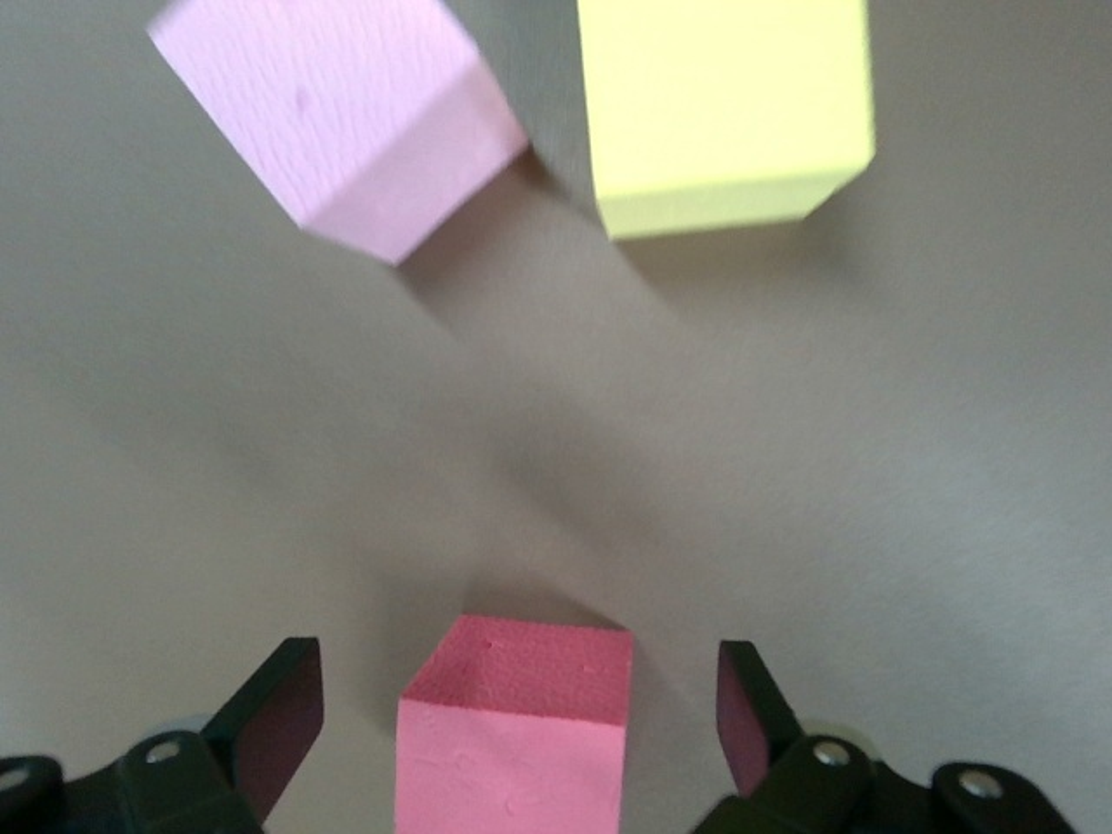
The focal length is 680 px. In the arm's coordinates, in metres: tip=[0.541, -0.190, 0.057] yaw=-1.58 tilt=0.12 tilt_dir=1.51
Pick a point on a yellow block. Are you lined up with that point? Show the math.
Yellow block: at (721, 105)
Where the gripper would land: (553, 593)
Offset right in the image ≈ 0.049 m
Offset up in the image ≈ 0.131 m
Image right, in the arm's axes = (cos(yaw), sin(yaw)) = (cos(-1.58), sin(-1.58)) = (-0.009, -1.000)
Image up, in the arm's axes = (-sin(yaw), cos(yaw)) = (1.000, -0.009)
Move = offset right × image right + offset up × image up = 0.049 × (-0.009, -1.000) + 0.131 × (1.000, -0.009) = (0.131, -0.050) m
Goal = tip + move = (0.541, -0.190) + (0.131, -0.050) = (0.672, -0.240) m
Distance to move = √(0.131² + (-0.050)²) = 0.140 m
Lined up (within 0.02 m)? 0.140 ≥ 0.02, so no
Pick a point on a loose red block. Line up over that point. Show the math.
Loose red block: at (513, 741)
Where the gripper would land: (553, 593)
Offset right in the image ≈ -0.003 m
Offset up in the image ≈ -0.018 m
Image right, in the arm's axes = (cos(yaw), sin(yaw)) = (cos(-1.58), sin(-1.58)) = (-0.009, -1.000)
Image up, in the arm's axes = (-sin(yaw), cos(yaw)) = (1.000, -0.009)
Move = offset right × image right + offset up × image up = -0.003 × (-0.009, -1.000) + (-0.018) × (1.000, -0.009) = (-0.018, 0.003) m
Goal = tip + move = (0.541, -0.190) + (-0.018, 0.003) = (0.523, -0.187) m
Distance to move = √((-0.018)² + 0.003²) = 0.018 m
Already lined up (within 0.02 m)? 0.018 < 0.02, so yes
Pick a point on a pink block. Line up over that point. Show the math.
Pink block: at (337, 115)
Where the gripper would land: (553, 593)
Offset right in the image ≈ -0.039 m
Offset up in the image ≈ 0.137 m
Image right, in the arm's axes = (cos(yaw), sin(yaw)) = (cos(-1.58), sin(-1.58)) = (-0.009, -1.000)
Image up, in the arm's axes = (-sin(yaw), cos(yaw)) = (1.000, -0.009)
Move = offset right × image right + offset up × image up = -0.039 × (-0.009, -1.000) + 0.137 × (1.000, -0.009) = (0.137, 0.038) m
Goal = tip + move = (0.541, -0.190) + (0.137, 0.038) = (0.678, -0.152) m
Distance to move = √(0.137² + 0.038²) = 0.142 m
Already lined up (within 0.02 m)? 0.142 ≥ 0.02, so no
